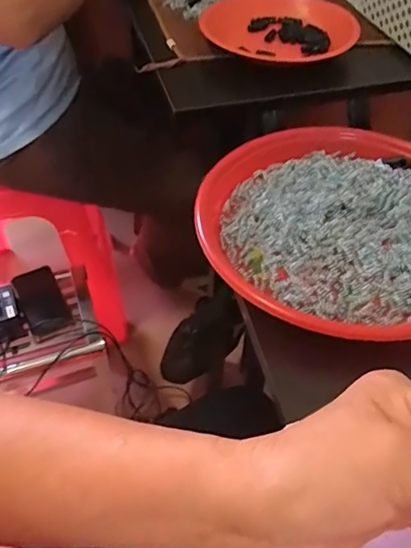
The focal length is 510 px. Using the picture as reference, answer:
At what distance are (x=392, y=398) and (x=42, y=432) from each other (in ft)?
0.578

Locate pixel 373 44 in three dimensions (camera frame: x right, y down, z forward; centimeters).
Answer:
(22.2, -30.2, 67.3)

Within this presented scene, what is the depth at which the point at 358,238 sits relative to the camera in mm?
411

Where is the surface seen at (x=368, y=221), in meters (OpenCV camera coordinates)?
(0.136, -0.044, 0.425)

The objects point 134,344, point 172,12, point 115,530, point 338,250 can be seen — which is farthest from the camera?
point 134,344

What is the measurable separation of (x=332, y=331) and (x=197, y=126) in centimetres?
63.9

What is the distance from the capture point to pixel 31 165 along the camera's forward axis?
877 mm

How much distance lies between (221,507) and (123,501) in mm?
54

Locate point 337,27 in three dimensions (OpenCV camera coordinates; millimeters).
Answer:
(173, -322, 672)

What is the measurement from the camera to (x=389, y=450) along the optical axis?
0.201 m

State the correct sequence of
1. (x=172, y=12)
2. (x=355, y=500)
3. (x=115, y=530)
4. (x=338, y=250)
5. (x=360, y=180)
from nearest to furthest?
(x=355, y=500)
(x=115, y=530)
(x=338, y=250)
(x=360, y=180)
(x=172, y=12)

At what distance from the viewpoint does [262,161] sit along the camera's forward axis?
0.479 metres

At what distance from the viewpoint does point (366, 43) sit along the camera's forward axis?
26.33 inches

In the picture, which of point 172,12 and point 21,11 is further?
point 172,12

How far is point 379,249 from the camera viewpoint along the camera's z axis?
0.405 m

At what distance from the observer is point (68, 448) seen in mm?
262

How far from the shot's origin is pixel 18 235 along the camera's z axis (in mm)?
1527

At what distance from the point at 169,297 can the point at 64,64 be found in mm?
633

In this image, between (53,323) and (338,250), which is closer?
(338,250)

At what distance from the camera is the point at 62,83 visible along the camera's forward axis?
89.8 cm

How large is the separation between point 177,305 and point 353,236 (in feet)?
3.140

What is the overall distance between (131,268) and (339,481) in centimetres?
118.4

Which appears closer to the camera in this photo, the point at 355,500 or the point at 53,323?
the point at 355,500
